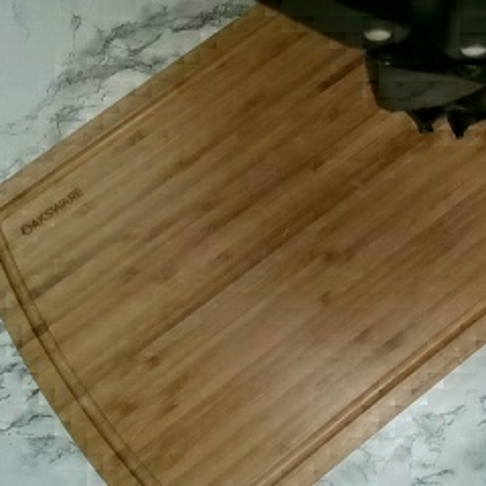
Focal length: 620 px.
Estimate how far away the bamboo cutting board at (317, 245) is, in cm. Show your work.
Physical size: about 29.2 cm
Endpoints: (181, 59), (423, 391)
Apparent size = sqrt((423 - 181)^2 + (391 - 59)^2) = 411 px
Depth = focal length * physical size / apparent size = 620 * 29.2 / 411 = 44.0 cm
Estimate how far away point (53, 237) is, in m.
0.437
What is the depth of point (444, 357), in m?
0.413
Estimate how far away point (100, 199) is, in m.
0.441
